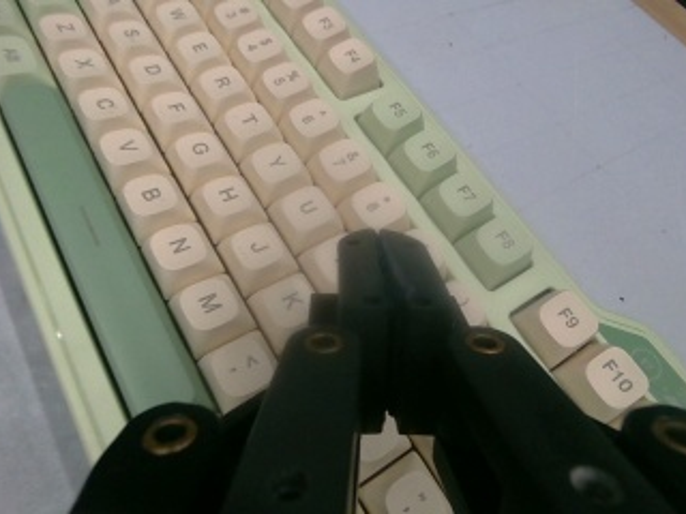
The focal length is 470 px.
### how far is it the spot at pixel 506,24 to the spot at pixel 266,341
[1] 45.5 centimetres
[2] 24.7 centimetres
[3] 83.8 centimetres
2

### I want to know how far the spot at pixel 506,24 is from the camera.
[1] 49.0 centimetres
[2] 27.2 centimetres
2

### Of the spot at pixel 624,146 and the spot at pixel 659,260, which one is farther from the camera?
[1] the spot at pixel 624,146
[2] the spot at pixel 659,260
1

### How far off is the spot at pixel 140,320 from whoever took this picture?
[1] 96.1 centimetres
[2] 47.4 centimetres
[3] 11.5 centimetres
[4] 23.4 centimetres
3

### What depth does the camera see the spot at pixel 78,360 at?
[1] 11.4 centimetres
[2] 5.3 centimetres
1

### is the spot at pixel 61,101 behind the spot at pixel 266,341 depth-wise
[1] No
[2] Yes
2

